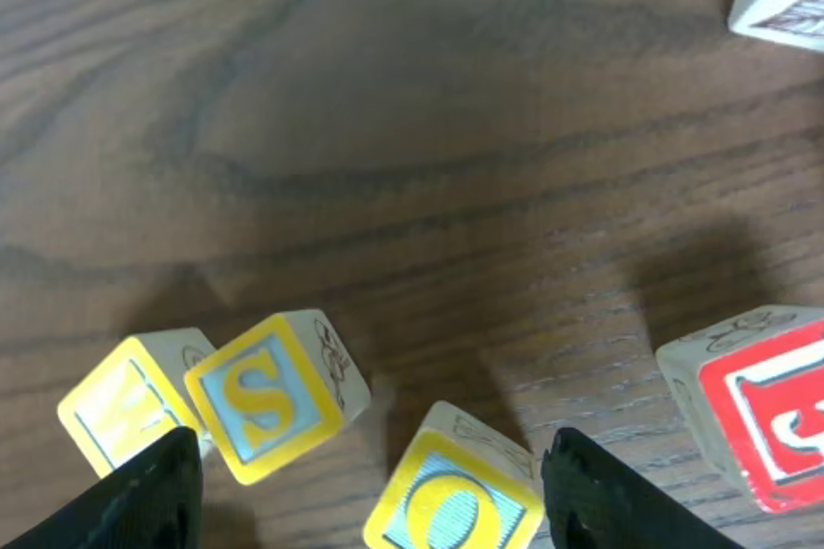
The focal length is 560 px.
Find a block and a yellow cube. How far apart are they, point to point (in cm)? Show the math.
Block: pixel (457, 513), depth ≈ 11.5 cm
Yellow cube: pixel (122, 407), depth ≈ 13.4 cm
Difference in the image plane ≈ 8.0 cm
Depth difference = 13.4 - 11.5 = 1.9 cm
Distance = √(difference in the image plane² + depth difference²) = √(8.0² + 1.9²) = 8.2 cm
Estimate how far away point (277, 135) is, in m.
0.16
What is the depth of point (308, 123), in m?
0.16
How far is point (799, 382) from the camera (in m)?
0.10
